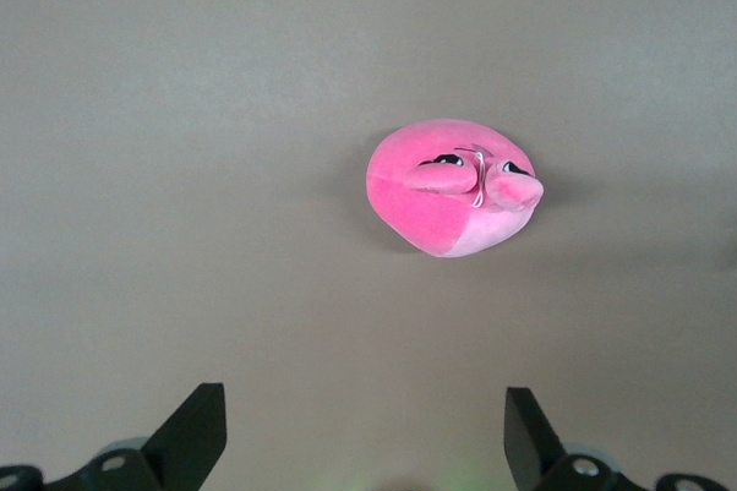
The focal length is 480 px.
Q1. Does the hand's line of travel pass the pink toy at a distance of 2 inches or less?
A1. Nope.

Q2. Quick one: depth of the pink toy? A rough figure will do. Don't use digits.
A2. Sixteen inches.

